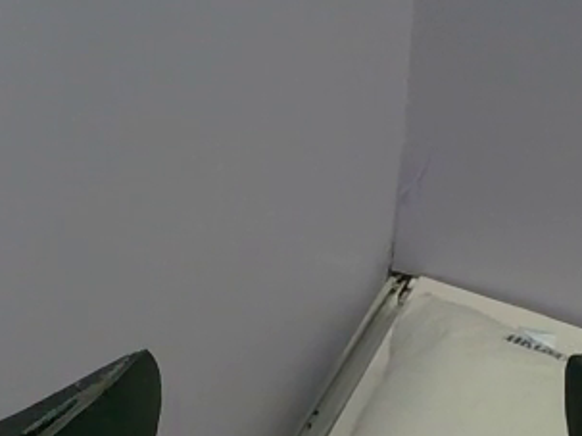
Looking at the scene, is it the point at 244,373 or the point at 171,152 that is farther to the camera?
the point at 244,373

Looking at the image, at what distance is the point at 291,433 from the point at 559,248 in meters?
0.372

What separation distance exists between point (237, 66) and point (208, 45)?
0.041 meters

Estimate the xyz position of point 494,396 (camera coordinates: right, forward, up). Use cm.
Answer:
(15.9, 56.9, -14.0)

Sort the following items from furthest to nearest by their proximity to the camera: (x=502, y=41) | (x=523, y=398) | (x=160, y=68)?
(x=502, y=41), (x=523, y=398), (x=160, y=68)

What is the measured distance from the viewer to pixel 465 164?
85.0cm

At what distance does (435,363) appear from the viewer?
2.002ft

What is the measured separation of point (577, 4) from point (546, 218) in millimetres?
250

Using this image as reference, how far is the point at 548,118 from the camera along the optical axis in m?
0.764

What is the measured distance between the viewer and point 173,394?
53.9cm

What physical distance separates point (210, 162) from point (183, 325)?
0.116 m

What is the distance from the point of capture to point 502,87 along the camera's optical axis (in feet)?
2.533

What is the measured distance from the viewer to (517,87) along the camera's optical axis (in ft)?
2.503

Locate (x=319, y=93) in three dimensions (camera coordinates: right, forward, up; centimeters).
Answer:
(2.5, 62.5, 10.1)

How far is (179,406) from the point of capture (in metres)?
0.555

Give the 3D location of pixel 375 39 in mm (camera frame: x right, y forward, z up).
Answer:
(79, 701, 163)

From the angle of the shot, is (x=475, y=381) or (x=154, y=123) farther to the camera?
(x=475, y=381)

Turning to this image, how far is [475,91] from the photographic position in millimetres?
790

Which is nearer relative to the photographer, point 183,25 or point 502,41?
point 183,25

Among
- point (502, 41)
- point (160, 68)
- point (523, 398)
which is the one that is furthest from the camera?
point (502, 41)

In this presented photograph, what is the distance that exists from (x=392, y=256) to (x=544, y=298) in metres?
0.204

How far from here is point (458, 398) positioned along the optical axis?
0.573 meters

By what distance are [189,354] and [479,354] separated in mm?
235
